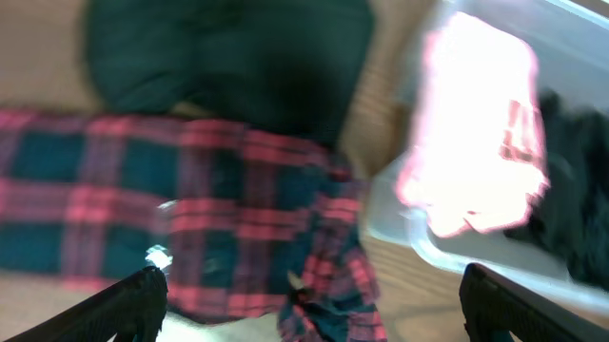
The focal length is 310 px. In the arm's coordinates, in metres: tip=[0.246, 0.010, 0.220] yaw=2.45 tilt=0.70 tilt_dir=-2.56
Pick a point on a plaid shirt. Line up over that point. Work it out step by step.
Plaid shirt: at (263, 224)
Going straight down, the gripper lands at: (254, 251)
Offset right in the picture ≈ 0.007 m
Offset up in the picture ≈ 0.024 m
Picture right, in the arm's axes = (cos(yaw), sin(yaw)) = (cos(2.45), sin(2.45)) = (-0.770, 0.638)
Picture up, in the arm's axes = (-sin(yaw), cos(yaw)) = (-0.638, -0.770)
Move = offset right × picture right + offset up × picture up = 0.007 × (-0.770, 0.638) + 0.024 × (-0.638, -0.770) = (-0.021, -0.014) m
New position = tip + move = (0.246, 0.010) + (-0.021, -0.014) = (0.225, -0.004) m
Length of the move = √((-0.021)² + (-0.014)²) = 0.025 m
Already lined up (within 0.02 m)? 0.025 ≥ 0.02, so no
